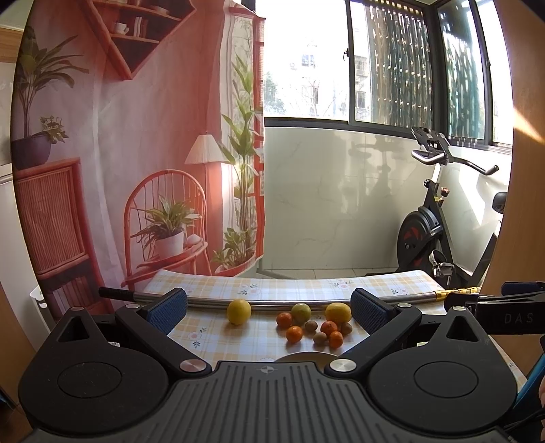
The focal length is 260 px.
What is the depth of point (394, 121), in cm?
162.3
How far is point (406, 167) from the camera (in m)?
1.58
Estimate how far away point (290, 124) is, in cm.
152.7
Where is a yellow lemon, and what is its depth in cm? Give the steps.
Location: (239, 309)
Edges: (226, 311), (251, 311)
Size in pixels = 251 - 226 = 25 px
Physical size ≈ 5.6 cm
Distance from the camera = focal length × physical size / size in pixels = 260 × 5.6 / 25 = 58.2 cm
